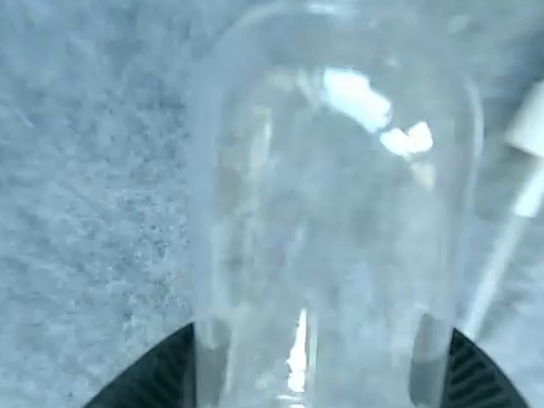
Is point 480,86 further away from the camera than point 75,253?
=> No.
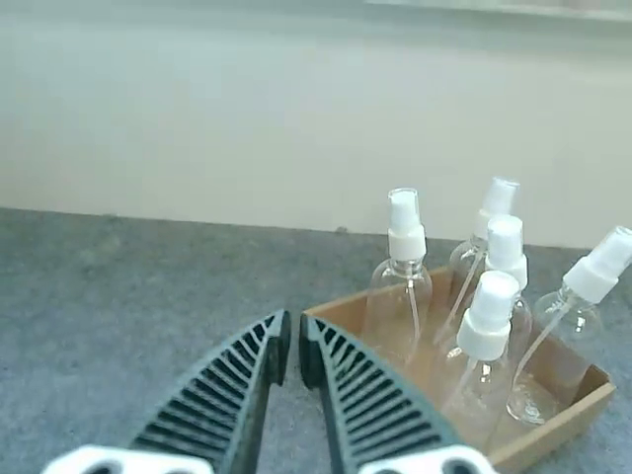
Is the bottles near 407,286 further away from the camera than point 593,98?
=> No.
